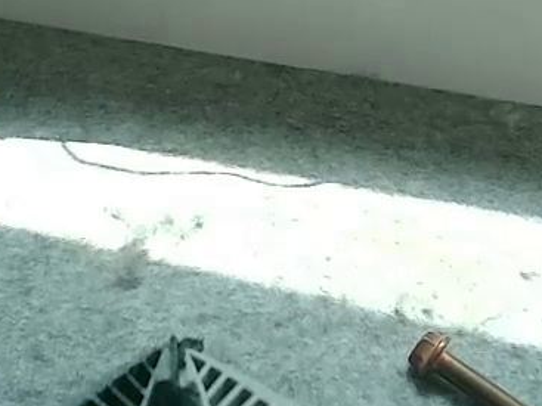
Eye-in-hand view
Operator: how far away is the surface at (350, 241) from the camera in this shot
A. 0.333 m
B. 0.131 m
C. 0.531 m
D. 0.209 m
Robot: A
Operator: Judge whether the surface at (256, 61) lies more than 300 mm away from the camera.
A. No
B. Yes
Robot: B
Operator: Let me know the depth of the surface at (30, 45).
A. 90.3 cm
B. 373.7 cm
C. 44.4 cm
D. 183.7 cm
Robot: C
